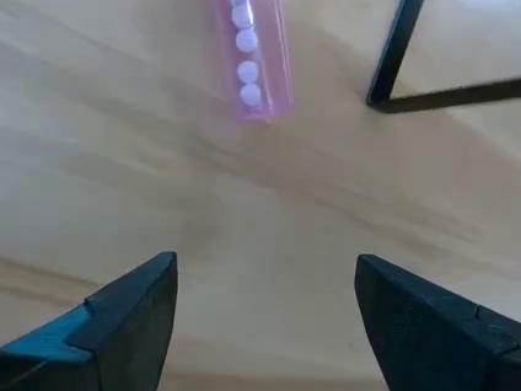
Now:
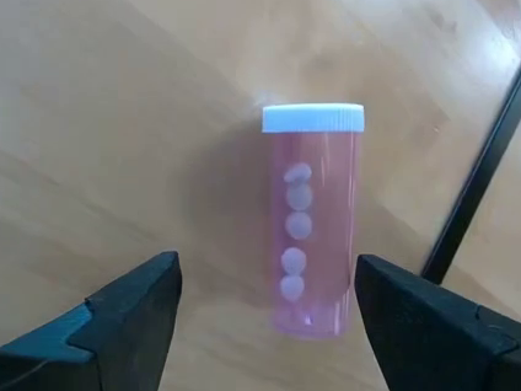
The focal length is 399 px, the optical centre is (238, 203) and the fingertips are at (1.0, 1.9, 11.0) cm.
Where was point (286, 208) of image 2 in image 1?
[234, 28]
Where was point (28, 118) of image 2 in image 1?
out of view
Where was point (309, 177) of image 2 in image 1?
out of view
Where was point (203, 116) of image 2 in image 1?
out of view
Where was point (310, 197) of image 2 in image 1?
[251, 14]
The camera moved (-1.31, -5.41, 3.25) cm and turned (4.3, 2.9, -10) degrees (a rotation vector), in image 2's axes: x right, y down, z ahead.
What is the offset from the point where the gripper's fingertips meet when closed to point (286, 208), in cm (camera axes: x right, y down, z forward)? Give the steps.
Same point in image 1: (234, 28)
Lens distortion: small
With the camera's turn undone = (234, 28) rotated by (-4.3, -2.9, 10) degrees = (241, 63)
Parallax in y = 63 - 208 = -145 px
Pixels from centre = 63 - 203 = -140 px
Depth = (focal length * move down - pixels from centre * move ahead) / parallax = (399 * (-5.41) - (-140) * 3.25) / (-145) = (-2158.59 - (-455)) / (-145) = -1703.59 / (-145) = 11.7 cm
Right of the camera = (x - centre x) * depth / focal length = (286 - 238) * 11.7 / 399 = 1.4 cm
Down from the camera = (y - centre y) * depth / focal length = (208 - 203) * 11.7 / 399 = 0.1 cm
Offset = (right, down, depth) - fingertips = (1.4, 0.1, 11.7) - (1.0, 1.9, 11.0) = (0.4, -1.8, 0.7) cm
Between the fingers? maybe
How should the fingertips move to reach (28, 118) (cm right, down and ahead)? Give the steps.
Same point in image 1: out of view, so can't triangulate
Estimated depth ≈ 9.1 cm
Right of the camera = (x - centre x) * depth / focal length = (28 - 238) * 9.1 / 399 = -4.8 cm
Down from the camera = (y - centre y) * depth / focal length = (118 - 203) * 9.1 / 399 = -1.9 cm
Offset = (right, down, depth) - fingertips = (-4.8, -1.9, 9.1) - (1.0, 1.9, 11.0) = (-5.8, -3.8, -1.9) cm
Between the fingers? no
